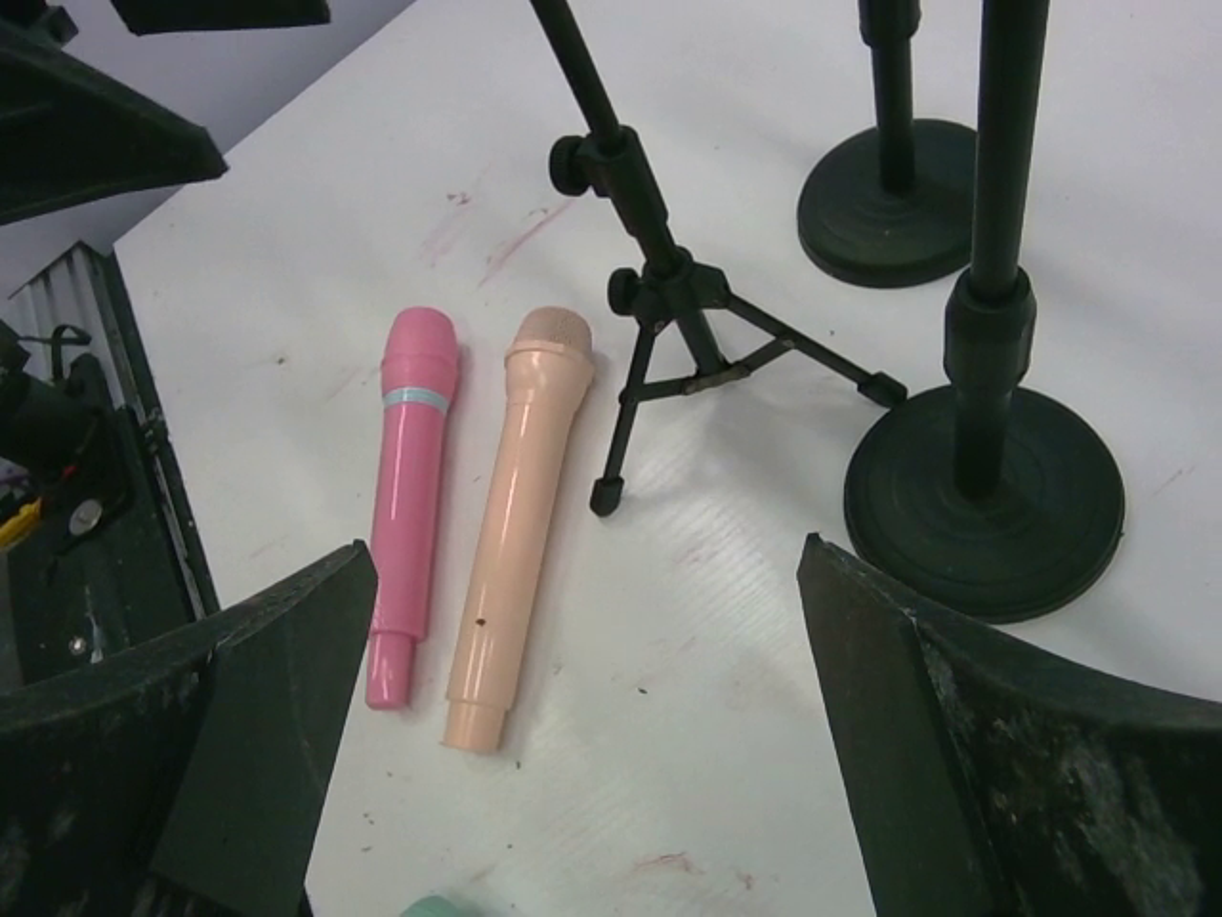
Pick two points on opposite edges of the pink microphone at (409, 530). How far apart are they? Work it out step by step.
True span ~ 23.1 cm
Endpoints: (398, 707), (423, 309)
Apparent span = sqrt((423 - 398)**2 + (707 - 309)**2) = 399 px
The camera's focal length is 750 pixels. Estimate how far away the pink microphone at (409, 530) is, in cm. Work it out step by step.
Distance from the camera = focal length * true span / apparent span = 750 * 23.1 / 399 = 43.4 cm
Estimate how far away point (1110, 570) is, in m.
0.30
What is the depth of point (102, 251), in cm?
77.0
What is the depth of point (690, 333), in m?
0.35
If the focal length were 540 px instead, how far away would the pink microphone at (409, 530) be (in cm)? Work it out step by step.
Distance from the camera = focal length * true span / apparent span = 540 * 23.1 / 399 = 31.3 cm
